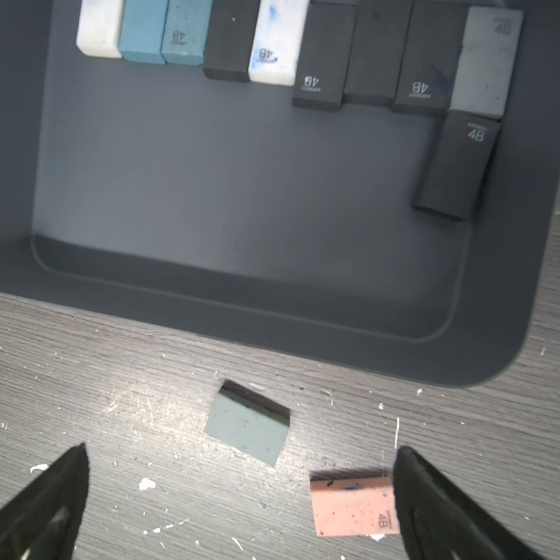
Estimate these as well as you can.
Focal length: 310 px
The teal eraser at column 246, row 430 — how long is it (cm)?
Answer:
4.5 centimeters
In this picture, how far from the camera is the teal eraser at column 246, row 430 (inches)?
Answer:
7.0 inches
